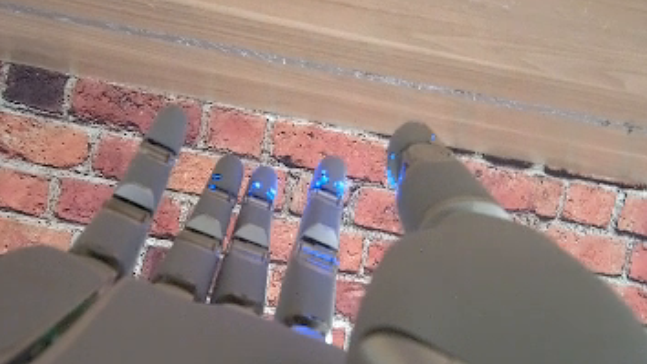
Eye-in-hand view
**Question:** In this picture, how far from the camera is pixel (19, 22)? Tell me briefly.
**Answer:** Pixel (19, 22) sits about 36.1 centimetres away.

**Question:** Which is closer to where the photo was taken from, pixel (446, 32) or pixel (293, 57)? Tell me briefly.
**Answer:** It's pixel (446, 32).

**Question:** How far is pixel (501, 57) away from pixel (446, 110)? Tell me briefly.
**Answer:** Roughly 15.3 centimetres.

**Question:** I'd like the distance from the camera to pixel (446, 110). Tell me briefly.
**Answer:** Approximately 44.2 centimetres.

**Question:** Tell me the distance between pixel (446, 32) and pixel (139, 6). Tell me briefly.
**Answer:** 20.8 centimetres

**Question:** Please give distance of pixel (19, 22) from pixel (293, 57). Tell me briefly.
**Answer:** roughly 26.5 centimetres

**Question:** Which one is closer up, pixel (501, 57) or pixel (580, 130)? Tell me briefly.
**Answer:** It's pixel (501, 57).

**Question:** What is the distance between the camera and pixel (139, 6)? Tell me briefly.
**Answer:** 28.5 centimetres from the camera.

